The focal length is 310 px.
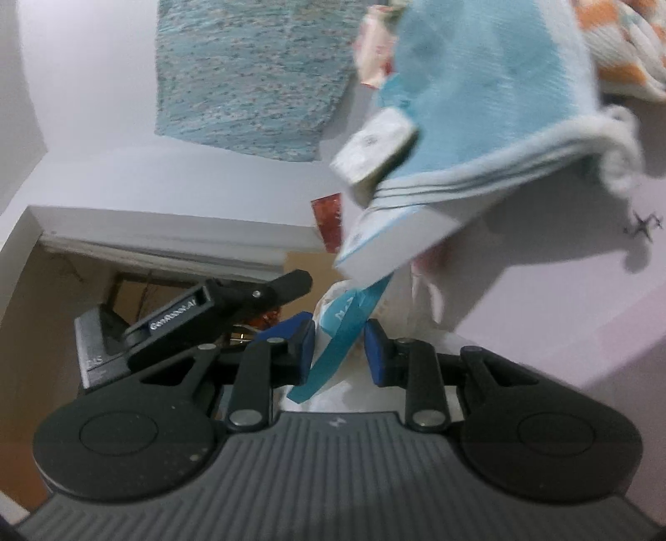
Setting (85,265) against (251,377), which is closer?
(251,377)

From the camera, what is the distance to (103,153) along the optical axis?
5.216 feet

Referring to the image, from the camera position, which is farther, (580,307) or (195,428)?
(580,307)

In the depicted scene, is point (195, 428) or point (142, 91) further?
point (142, 91)

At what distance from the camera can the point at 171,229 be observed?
60.02 inches

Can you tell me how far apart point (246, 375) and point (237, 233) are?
5.248 ft

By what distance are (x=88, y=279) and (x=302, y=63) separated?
2889 millimetres

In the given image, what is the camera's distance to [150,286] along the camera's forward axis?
8.917 feet

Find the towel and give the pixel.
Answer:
(479, 92)

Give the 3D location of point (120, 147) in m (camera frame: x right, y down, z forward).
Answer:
(-1.471, -0.736, 1.652)

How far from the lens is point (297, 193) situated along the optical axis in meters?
1.746

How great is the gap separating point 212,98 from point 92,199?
935mm

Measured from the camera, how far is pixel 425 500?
0.115 feet

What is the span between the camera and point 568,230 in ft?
0.306

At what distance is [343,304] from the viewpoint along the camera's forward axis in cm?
13.0

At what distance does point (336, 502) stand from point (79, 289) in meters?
3.511

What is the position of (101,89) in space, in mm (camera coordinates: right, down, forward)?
(-1502, -1062, 1346)

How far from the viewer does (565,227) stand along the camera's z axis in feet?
0.312
